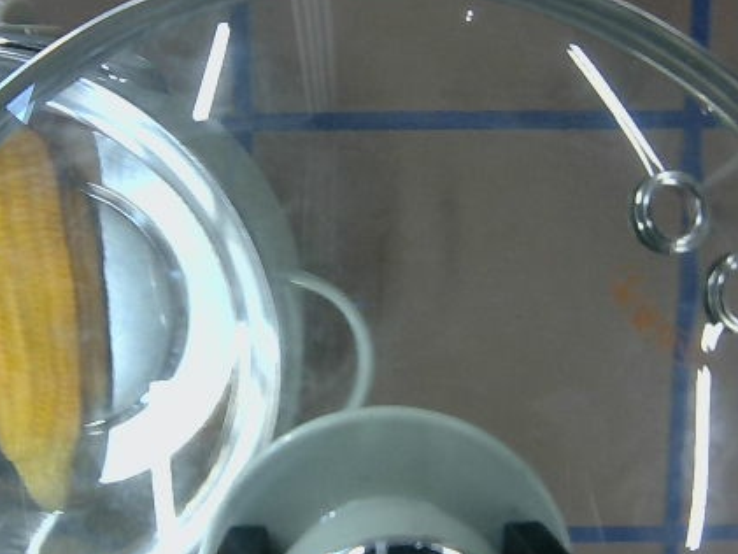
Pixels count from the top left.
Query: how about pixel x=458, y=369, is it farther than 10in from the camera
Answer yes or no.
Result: Yes.
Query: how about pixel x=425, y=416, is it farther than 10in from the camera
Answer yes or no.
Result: No.
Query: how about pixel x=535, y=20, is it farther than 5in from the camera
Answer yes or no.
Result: Yes.
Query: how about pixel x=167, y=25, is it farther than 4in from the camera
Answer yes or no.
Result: Yes.
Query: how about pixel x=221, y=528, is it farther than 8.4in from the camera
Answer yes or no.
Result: No.
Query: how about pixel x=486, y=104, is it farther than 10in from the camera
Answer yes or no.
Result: Yes.
